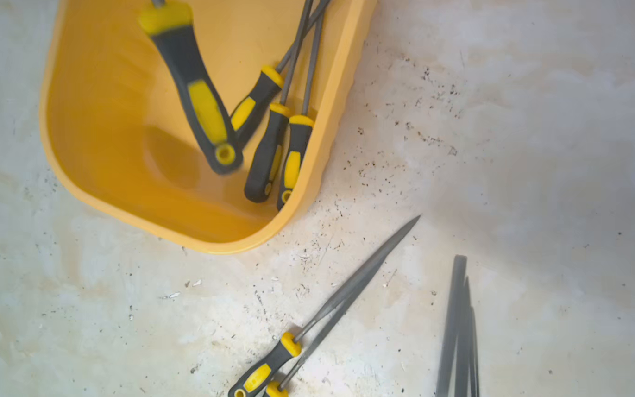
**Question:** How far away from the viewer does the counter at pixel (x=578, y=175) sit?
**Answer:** Somewhere near 17.4 centimetres.

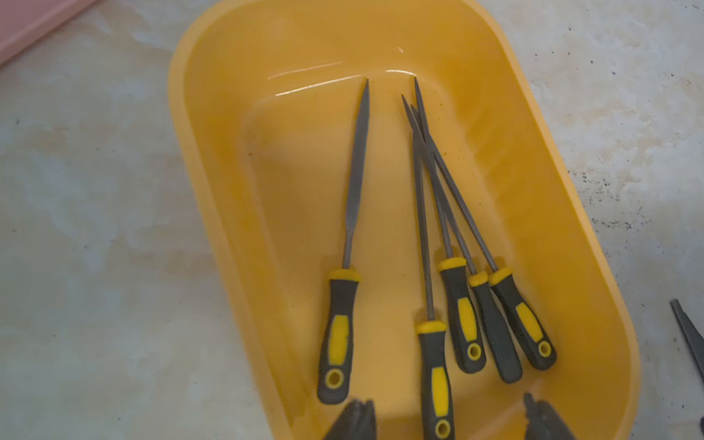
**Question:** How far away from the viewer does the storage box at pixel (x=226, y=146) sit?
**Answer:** Somewhere near 21.2 centimetres.

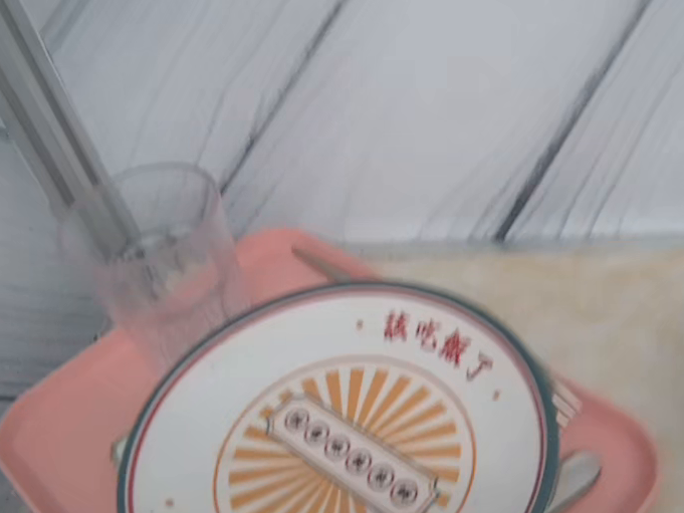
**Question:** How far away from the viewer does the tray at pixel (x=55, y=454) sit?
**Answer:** Somewhere near 35.8 centimetres.

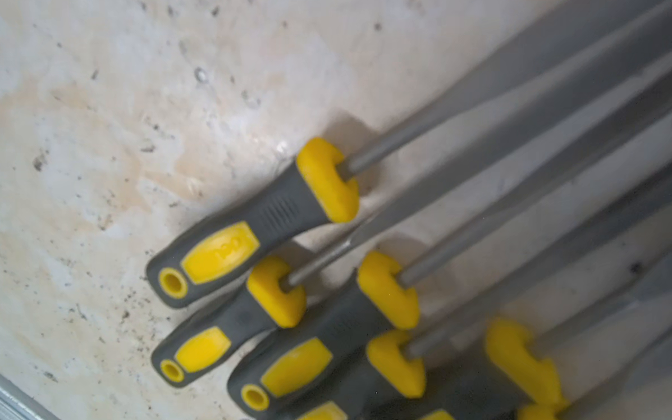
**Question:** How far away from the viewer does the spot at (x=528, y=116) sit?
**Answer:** Somewhere near 6.7 centimetres.

